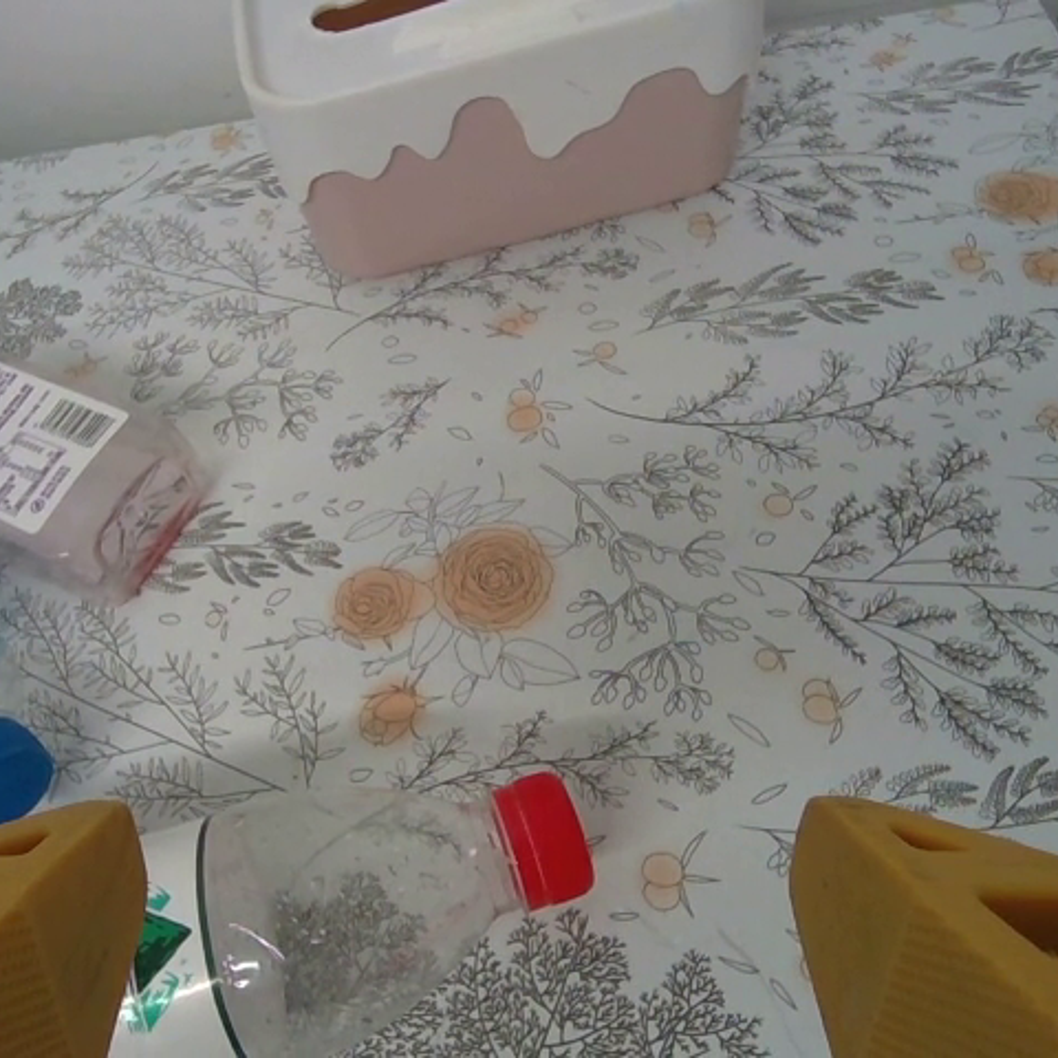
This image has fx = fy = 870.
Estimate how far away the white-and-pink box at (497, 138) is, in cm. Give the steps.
Actual size: about 18.0 cm
Edge pixels: (265, 138), (735, 138)
Size in pixels = 735 - 265 = 470 px
Depth = focal length * actual size / size in pixels = 870 * 18.0 / 470 = 33.3 cm
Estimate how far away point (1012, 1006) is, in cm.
5.9
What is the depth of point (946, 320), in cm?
31.2
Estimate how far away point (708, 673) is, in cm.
26.2
